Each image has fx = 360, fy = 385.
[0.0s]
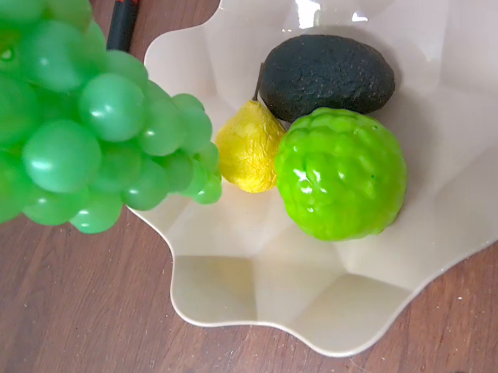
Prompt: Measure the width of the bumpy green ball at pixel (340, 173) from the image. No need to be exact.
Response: About 7 cm.

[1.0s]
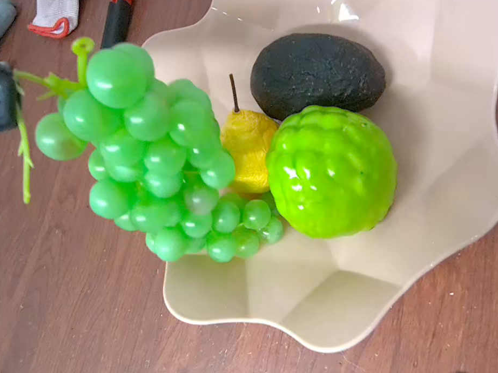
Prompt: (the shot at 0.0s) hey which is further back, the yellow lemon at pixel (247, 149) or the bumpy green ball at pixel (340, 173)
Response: The yellow lemon.

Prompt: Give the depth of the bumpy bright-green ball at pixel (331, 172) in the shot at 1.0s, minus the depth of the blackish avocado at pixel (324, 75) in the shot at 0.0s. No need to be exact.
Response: -4 cm.

